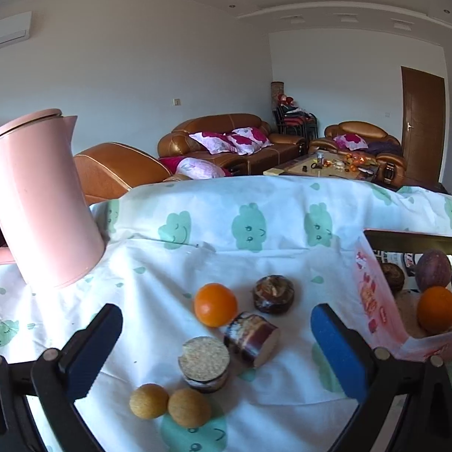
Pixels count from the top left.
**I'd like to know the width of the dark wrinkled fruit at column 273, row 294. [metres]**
0.037 metres

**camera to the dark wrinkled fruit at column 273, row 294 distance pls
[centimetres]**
18.8 centimetres

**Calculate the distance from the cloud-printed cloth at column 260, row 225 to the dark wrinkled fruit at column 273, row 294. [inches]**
4.7 inches

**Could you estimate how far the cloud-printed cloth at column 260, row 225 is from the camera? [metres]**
0.286 metres

